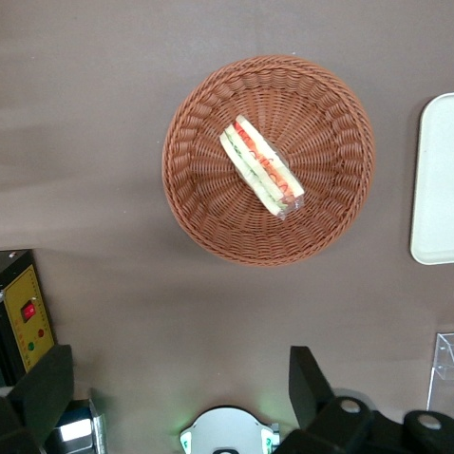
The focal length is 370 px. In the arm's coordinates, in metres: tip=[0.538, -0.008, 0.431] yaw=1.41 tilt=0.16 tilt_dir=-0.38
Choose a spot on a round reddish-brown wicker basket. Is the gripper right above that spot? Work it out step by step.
Round reddish-brown wicker basket: pixel (190, 190)
Where the gripper would land: (211, 179)
Gap right in the image ≈ -0.032 m
Gap up in the image ≈ -0.014 m
Image right, in the arm's axes = (cos(yaw), sin(yaw)) = (cos(1.41), sin(1.41)) = (0.160, 0.987)
Image up, in the arm's axes = (-sin(yaw), cos(yaw)) = (-0.987, 0.160)
Move = gap right * image right + gap up * image up = -0.032 * (0.160, 0.987) + (-0.014) * (-0.987, 0.160) = (0.009, -0.034) m
Target = tip + move = (0.538, -0.008) + (0.009, -0.034) = (0.547, -0.042) m
Length of the move = sqrt(0.009^2 + (-0.034)^2) = 0.035 m
Lined up (within 0.02 m)? 0.035 >= 0.02, so no
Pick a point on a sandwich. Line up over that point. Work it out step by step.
Sandwich: pixel (261, 167)
Where the gripper would land: (211, 179)
Gap right in the image ≈ 0.067 m
Gap up in the image ≈ 0.030 m
Image right, in the arm's axes = (cos(yaw), sin(yaw)) = (cos(1.41), sin(1.41)) = (0.160, 0.987)
Image up, in the arm's axes = (-sin(yaw), cos(yaw)) = (-0.987, 0.160)
Move = gap right * image right + gap up * image up = 0.067 * (0.160, 0.987) + 0.030 * (-0.987, 0.160) = (-0.019, 0.071) m
Target = tip + move = (0.538, -0.008) + (-0.019, 0.071) = (0.519, 0.063) m
Length of the move = sqrt((-0.019)^2 + 0.071^2) = 0.073 m
Lined up before the move (within 0.02 m)? 0.073 >= 0.02, so no
